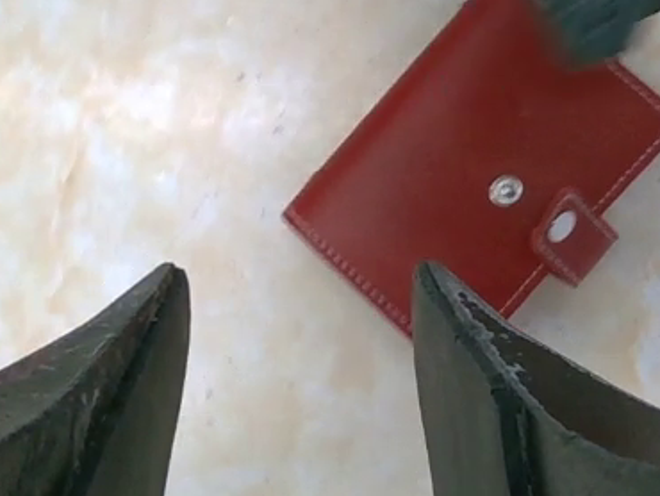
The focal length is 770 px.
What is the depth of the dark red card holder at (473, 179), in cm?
23.5
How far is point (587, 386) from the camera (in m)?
0.092
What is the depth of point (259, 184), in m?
0.262
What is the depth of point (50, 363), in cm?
9.6
